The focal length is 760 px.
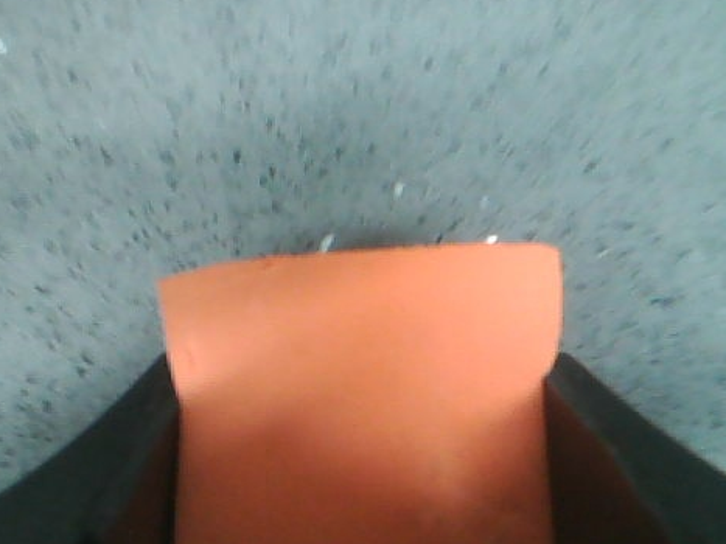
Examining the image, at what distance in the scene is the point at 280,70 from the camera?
201 millimetres

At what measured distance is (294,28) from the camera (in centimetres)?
20.4

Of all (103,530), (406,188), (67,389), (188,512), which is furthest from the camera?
(406,188)

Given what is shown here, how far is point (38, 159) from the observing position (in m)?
0.187

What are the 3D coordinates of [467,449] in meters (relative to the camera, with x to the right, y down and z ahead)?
(0.014, 0.024, 0.105)

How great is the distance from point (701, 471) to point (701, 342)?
12.7 cm

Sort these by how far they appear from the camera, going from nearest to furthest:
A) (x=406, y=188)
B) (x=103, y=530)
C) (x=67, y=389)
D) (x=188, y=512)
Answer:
(x=103, y=530), (x=188, y=512), (x=67, y=389), (x=406, y=188)

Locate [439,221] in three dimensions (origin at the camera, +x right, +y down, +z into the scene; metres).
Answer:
(0.020, -0.013, 0.198)

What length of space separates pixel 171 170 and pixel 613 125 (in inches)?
4.74

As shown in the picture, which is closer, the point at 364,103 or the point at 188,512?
the point at 188,512

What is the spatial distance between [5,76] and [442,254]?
0.456 ft

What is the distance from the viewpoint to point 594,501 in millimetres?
90

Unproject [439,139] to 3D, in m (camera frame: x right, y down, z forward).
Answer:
(0.020, -0.036, 0.203)

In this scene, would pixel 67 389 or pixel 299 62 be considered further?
pixel 299 62

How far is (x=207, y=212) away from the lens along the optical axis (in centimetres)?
19.0

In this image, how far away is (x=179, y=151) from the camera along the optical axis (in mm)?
192

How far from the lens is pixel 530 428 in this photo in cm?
10.6

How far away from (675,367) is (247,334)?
13.4 cm

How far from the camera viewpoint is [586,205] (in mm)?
204

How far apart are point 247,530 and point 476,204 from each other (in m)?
0.120

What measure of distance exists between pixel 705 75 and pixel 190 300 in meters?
0.178

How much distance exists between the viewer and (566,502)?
9.9 cm

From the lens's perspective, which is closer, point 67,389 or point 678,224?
point 67,389
